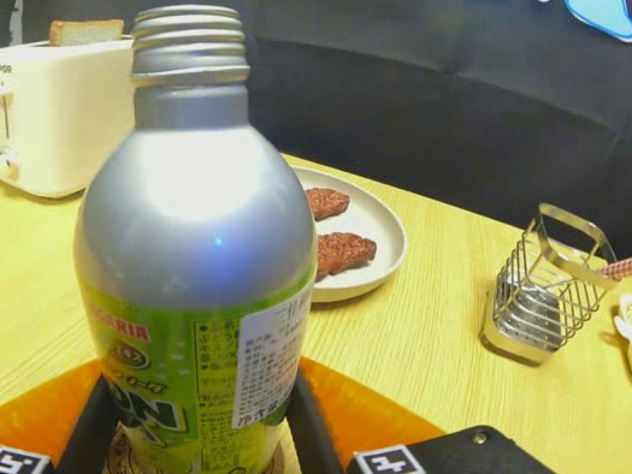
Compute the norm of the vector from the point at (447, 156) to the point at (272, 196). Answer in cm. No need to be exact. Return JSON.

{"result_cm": 51}

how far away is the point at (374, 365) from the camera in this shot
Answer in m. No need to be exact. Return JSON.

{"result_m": 0.25}

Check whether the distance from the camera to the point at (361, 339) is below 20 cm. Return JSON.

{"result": false}

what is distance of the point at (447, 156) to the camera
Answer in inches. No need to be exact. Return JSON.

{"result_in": 21}

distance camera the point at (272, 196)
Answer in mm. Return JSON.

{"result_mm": 83}

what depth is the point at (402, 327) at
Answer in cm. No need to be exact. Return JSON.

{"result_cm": 28}

